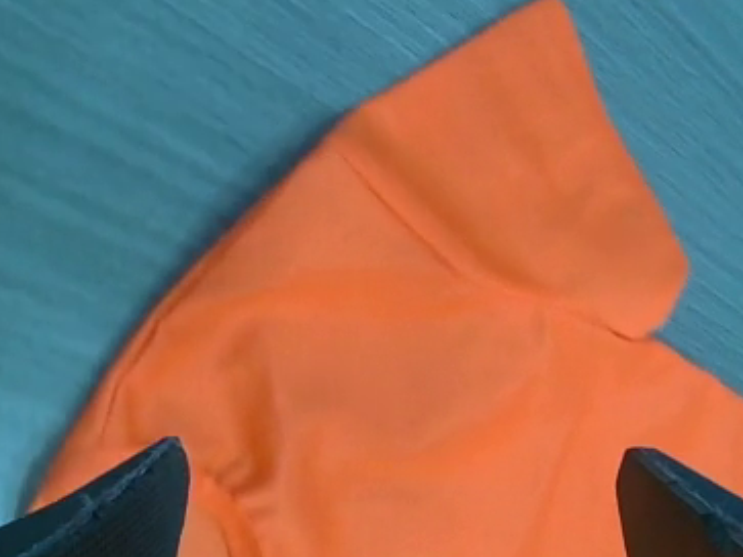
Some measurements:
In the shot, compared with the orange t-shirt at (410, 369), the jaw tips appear lower.
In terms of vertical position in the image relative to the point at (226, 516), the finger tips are further up.
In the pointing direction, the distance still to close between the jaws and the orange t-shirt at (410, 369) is 126 mm.
